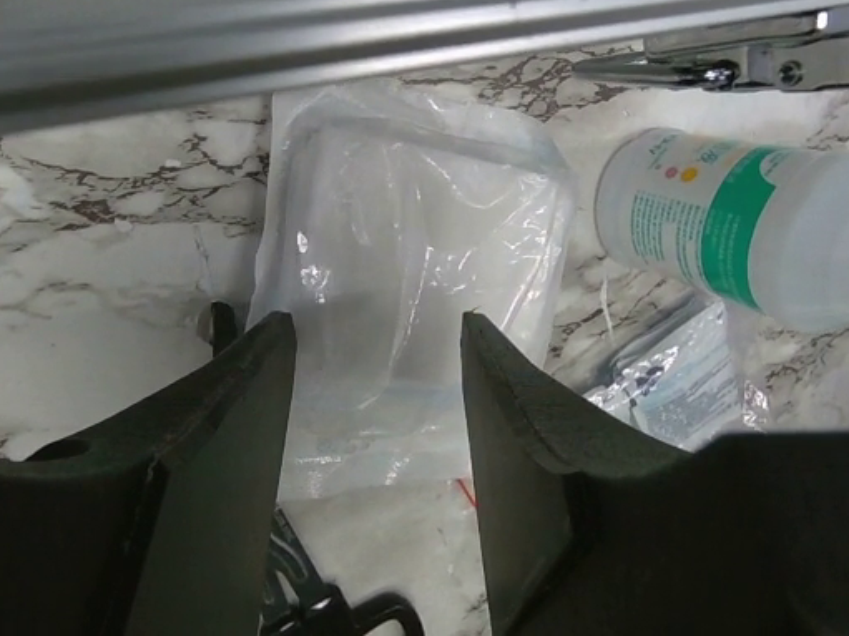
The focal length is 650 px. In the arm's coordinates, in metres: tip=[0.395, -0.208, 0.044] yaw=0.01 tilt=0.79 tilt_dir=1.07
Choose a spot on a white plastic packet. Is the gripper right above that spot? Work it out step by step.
White plastic packet: pixel (419, 208)
Where the gripper would land: (349, 307)
Offset right in the image ≈ 0.018 m
Offset up in the image ≈ 0.024 m
Image right, in the arm's axes = (cos(yaw), sin(yaw)) = (cos(0.01), sin(0.01)) = (1.000, 0.010)
Image up, in the arm's axes = (-sin(yaw), cos(yaw)) = (-0.010, 1.000)
Move = offset right * image right + offset up * image up = 0.018 * (1.000, 0.010) + 0.024 * (-0.010, 1.000) = (0.018, 0.024) m
Goal = tip + move = (0.395, -0.208) + (0.018, 0.024) = (0.413, -0.184) m
Distance to move = sqrt(0.018^2 + 0.024^2) = 0.030 m
Lined up (within 0.02 m)? 0.030 >= 0.02, so no
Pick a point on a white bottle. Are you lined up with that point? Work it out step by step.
White bottle: pixel (809, 236)
Where the gripper would land: (349, 307)
Offset right in the image ≈ 0.088 m
Offset up in the image ≈ 0.021 m
Image right, in the arm's axes = (cos(yaw), sin(yaw)) = (cos(0.01), sin(0.01)) = (1.000, 0.010)
Image up, in the arm's axes = (-sin(yaw), cos(yaw)) = (-0.010, 1.000)
Move = offset right * image right + offset up * image up = 0.088 * (1.000, 0.010) + 0.021 * (-0.010, 1.000) = (0.088, 0.022) m
Goal = tip + move = (0.395, -0.208) + (0.088, 0.022) = (0.483, -0.186) m
Distance to move = sqrt(0.088^2 + 0.022^2) = 0.091 m
Lined up (within 0.02 m)? 0.091 >= 0.02, so no
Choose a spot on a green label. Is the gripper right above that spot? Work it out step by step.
Green label: pixel (743, 195)
Where the gripper would land: (349, 307)
Offset right in the image ≈ 0.088 m
Offset up in the image ≈ 0.028 m
Image right, in the arm's axes = (cos(yaw), sin(yaw)) = (cos(0.01), sin(0.01)) = (1.000, 0.010)
Image up, in the arm's axes = (-sin(yaw), cos(yaw)) = (-0.010, 1.000)
Move = offset right * image right + offset up * image up = 0.088 * (1.000, 0.010) + 0.028 * (-0.010, 1.000) = (0.088, 0.029) m
Goal = tip + move = (0.395, -0.208) + (0.088, 0.029) = (0.483, -0.179) m
Distance to move = sqrt(0.088^2 + 0.029^2) = 0.093 m
Lined up (within 0.02 m)? 0.093 >= 0.02, so no
